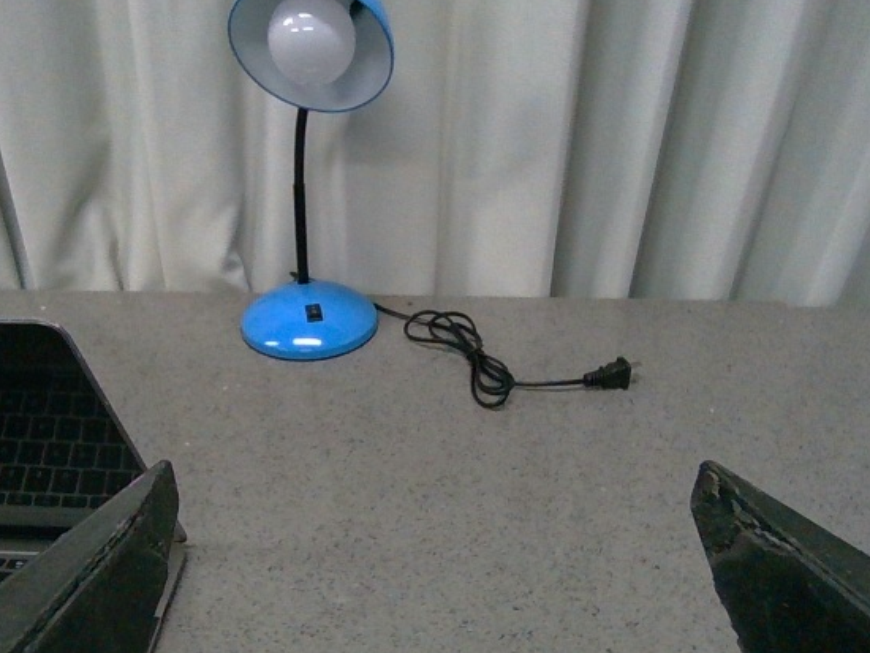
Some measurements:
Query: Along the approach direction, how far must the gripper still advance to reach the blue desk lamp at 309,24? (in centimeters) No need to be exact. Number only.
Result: 37
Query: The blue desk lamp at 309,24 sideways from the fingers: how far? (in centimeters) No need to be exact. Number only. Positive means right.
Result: -5
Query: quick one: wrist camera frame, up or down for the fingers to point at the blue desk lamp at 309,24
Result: up
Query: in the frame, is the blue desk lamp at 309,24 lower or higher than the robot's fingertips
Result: higher
